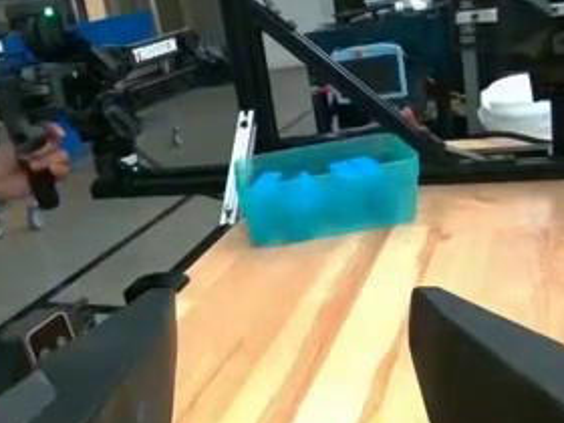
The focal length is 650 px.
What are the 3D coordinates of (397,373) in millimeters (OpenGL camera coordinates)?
(73, -103, -422)

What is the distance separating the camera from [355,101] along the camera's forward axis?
29.80 inches

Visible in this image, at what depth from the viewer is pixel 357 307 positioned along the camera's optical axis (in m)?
0.513

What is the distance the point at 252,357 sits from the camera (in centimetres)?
46.7

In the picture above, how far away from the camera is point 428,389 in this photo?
10.0cm

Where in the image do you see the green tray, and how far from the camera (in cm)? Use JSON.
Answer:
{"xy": [333, 184], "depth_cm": 65.9}

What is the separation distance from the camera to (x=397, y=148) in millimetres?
728

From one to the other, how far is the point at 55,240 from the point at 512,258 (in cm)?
314.1

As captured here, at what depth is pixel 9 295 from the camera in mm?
2750

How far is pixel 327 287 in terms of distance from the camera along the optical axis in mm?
556

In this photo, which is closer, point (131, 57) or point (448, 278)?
point (448, 278)

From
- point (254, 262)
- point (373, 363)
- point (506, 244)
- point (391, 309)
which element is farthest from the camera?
point (254, 262)

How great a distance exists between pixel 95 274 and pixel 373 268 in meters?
2.383

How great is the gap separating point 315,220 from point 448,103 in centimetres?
242.9

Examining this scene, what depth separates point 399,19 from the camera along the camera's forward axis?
2620mm

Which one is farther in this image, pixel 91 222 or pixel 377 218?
pixel 91 222

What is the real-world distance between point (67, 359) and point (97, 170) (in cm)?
88.4

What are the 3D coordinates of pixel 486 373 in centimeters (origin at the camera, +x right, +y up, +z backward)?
(2.5, -2.0, -8.3)
